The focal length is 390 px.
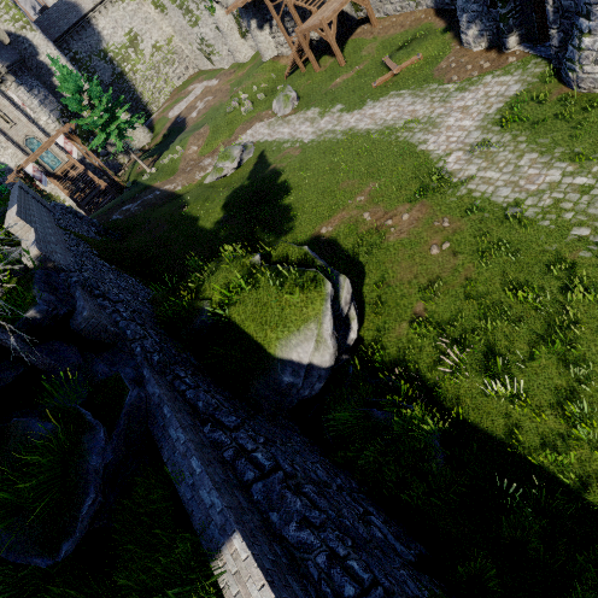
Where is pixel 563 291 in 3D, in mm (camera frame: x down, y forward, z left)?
(-188, 9175, -6210)

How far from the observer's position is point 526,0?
50.5 feet

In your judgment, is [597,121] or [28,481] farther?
[597,121]

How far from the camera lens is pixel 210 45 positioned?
50.5 m

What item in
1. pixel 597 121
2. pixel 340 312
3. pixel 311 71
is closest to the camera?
pixel 340 312

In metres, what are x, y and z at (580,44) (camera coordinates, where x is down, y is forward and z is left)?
(-8.22, 12.53, -9.05)

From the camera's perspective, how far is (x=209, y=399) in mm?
8210

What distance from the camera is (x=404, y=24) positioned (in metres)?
25.4

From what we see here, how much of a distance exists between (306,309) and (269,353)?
1382 millimetres

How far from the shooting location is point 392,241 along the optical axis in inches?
549

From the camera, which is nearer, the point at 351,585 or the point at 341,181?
the point at 351,585

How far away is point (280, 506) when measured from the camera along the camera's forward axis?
5.95 metres

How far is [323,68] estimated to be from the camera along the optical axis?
2920 centimetres

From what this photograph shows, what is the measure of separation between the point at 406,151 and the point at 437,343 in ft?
34.9

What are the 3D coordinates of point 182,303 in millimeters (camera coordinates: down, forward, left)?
(114, 10690, 3252)

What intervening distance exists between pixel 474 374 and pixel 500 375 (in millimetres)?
578

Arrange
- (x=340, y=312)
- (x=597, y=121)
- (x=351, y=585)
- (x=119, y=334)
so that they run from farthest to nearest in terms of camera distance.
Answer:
(x=597, y=121)
(x=340, y=312)
(x=119, y=334)
(x=351, y=585)

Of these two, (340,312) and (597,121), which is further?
(597,121)

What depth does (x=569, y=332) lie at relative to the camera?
893 cm

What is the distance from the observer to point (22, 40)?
40330 millimetres

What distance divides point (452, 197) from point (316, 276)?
22.9 feet

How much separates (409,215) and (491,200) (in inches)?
108

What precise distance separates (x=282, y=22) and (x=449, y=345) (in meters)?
35.3
